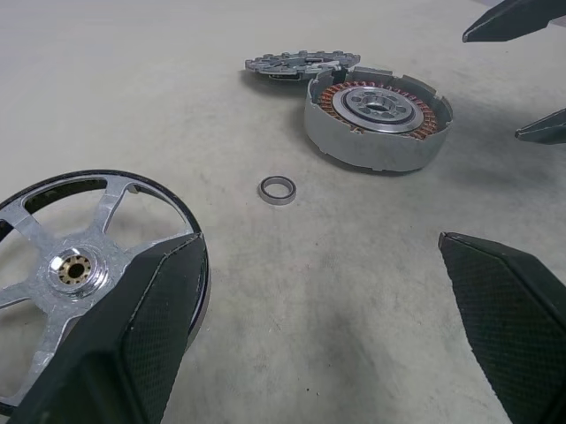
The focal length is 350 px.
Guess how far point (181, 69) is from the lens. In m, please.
Looks like 0.247m.
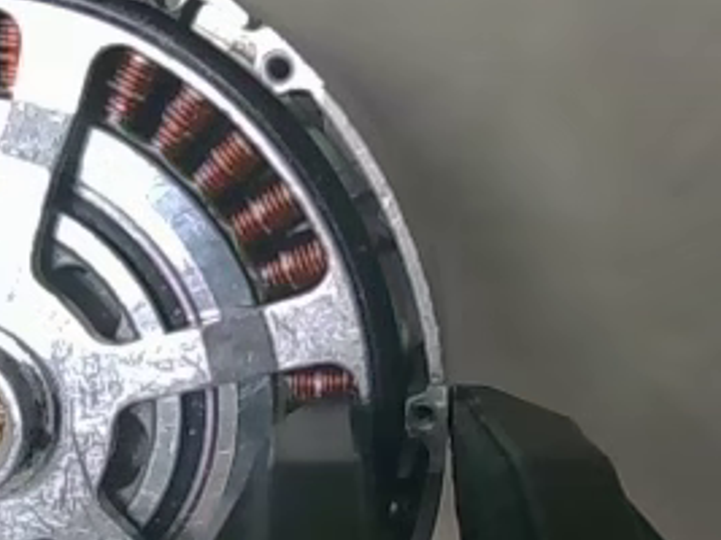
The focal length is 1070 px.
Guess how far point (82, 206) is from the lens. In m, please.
Looks like 0.095m.
